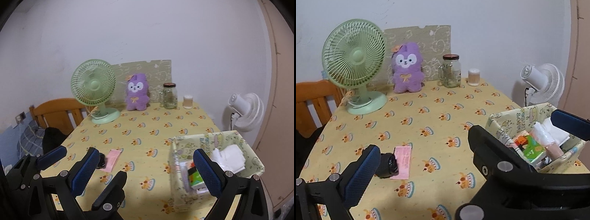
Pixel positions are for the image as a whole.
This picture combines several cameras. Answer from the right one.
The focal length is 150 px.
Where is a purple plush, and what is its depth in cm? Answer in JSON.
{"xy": [407, 70], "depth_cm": 59.8}
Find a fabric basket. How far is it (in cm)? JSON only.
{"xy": [499, 126], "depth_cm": 24.4}
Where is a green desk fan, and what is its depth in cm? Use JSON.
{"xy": [355, 56], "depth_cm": 35.9}
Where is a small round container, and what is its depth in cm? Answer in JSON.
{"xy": [473, 77], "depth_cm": 66.6}
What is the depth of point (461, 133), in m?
0.39
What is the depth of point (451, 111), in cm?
48.5
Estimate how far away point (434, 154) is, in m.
0.32
